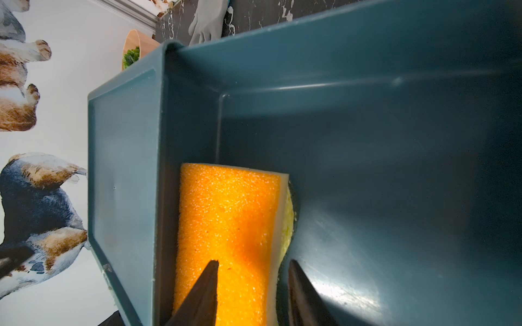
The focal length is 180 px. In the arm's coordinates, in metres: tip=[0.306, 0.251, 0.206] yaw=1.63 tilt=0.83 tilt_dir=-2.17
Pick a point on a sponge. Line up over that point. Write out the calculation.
Sponge: pixel (225, 225)
Going straight down, the gripper lands at: (254, 269)
Gap right in the picture ≈ -0.016 m
Gap up in the picture ≈ 0.020 m
Picture right, in the arm's axes = (cos(yaw), sin(yaw)) = (cos(1.63), sin(1.63)) = (-0.059, 0.998)
Picture up, in the arm's axes = (-sin(yaw), cos(yaw)) = (-0.998, -0.059)
Move = gap right * picture right + gap up * picture up = -0.016 * (-0.059, 0.998) + 0.020 * (-0.998, -0.059) = (-0.019, -0.017) m
Goal = tip + move = (0.306, 0.251) + (-0.019, -0.017) = (0.287, 0.234) m
Length of the move = sqrt((-0.019)^2 + (-0.017)^2) = 0.025 m
Lined up already (within 0.02 m)? 0.025 >= 0.02, so no
